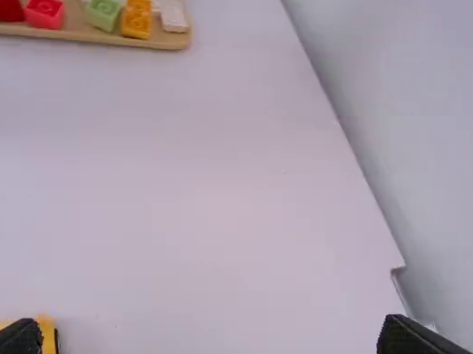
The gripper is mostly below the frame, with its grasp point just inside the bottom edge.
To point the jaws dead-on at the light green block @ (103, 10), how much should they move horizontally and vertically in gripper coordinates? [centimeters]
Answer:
12.8 cm left, 10.0 cm up
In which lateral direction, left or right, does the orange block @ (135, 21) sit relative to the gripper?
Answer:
Left
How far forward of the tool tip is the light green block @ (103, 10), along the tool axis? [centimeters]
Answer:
Approximately 40.2 cm
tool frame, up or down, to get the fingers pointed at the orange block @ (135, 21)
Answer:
Up
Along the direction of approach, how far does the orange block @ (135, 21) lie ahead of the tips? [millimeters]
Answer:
Approximately 406 mm
